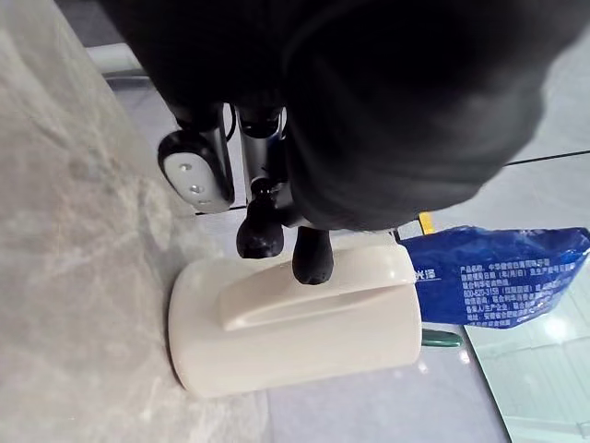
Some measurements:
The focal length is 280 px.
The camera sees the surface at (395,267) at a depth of 13 cm.
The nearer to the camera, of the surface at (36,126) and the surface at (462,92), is the surface at (462,92).
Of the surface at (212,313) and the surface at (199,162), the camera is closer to the surface at (199,162).
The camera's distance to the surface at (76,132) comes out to 9 cm.
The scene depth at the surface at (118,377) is 9 cm.
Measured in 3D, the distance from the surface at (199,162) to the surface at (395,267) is 9 cm.
